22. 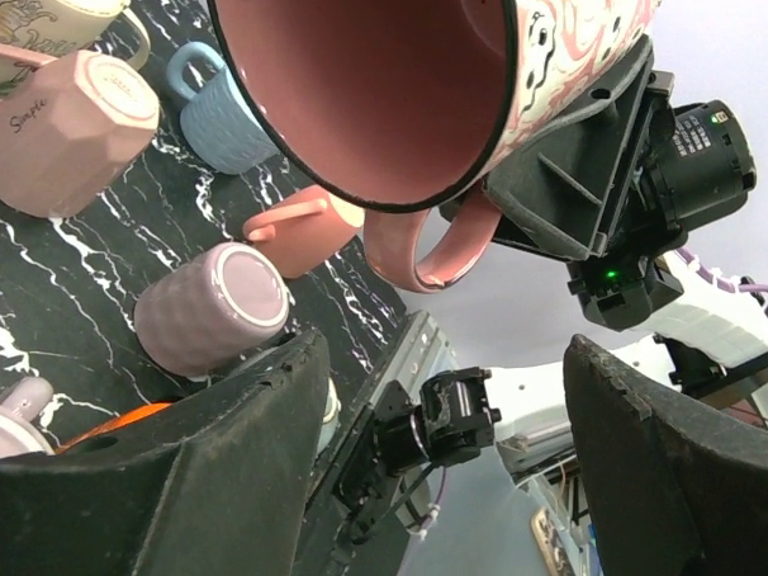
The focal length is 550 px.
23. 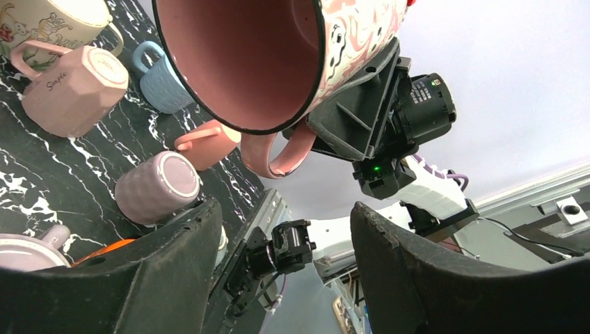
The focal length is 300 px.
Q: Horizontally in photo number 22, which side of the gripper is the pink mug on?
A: left
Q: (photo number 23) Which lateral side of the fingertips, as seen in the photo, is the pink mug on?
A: left
